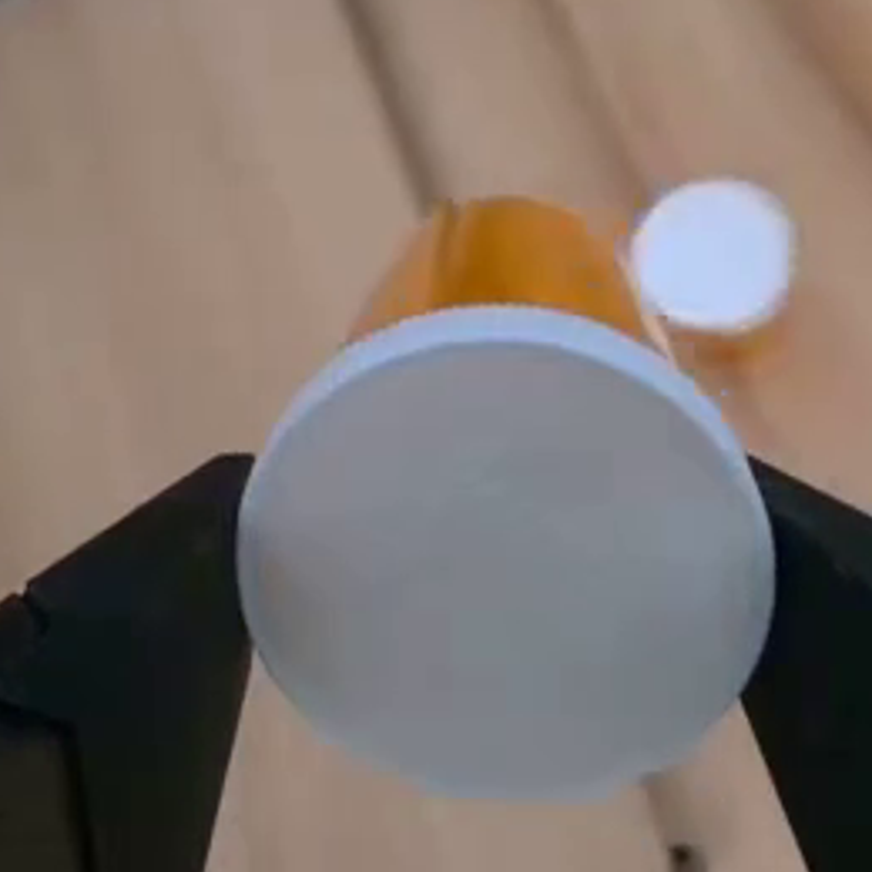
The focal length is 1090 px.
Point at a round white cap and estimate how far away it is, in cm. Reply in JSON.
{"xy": [716, 233], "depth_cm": 31.7}
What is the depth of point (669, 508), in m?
0.087
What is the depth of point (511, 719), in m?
0.093
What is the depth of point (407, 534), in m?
0.090
